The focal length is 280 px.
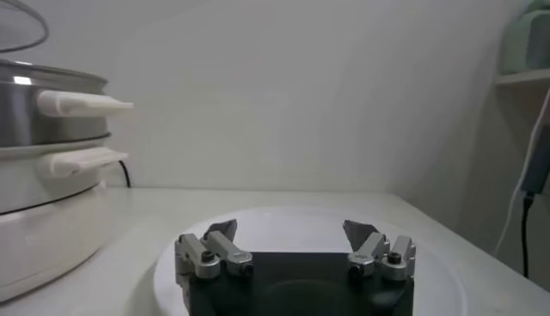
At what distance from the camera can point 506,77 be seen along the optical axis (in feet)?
2.157

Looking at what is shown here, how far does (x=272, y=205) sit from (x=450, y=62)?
53.5cm

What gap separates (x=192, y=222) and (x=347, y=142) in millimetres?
403

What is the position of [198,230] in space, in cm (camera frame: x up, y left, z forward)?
(-9.4, 10.5, 36.8)

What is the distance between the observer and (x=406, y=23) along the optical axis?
636 mm

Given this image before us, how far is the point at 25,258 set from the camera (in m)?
0.265

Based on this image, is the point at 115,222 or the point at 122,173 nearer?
the point at 115,222

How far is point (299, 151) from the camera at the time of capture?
0.679m

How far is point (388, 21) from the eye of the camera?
633 millimetres

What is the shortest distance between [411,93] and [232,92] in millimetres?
422

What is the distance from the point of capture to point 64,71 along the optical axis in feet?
0.926

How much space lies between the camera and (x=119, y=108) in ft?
1.056

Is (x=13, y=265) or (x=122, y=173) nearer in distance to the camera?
(x=13, y=265)

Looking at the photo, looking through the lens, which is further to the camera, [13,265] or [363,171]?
[363,171]

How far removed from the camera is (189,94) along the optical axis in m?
0.637

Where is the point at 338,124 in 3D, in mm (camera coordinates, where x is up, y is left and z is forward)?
(82, -143, 672)

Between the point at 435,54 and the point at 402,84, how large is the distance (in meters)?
0.101
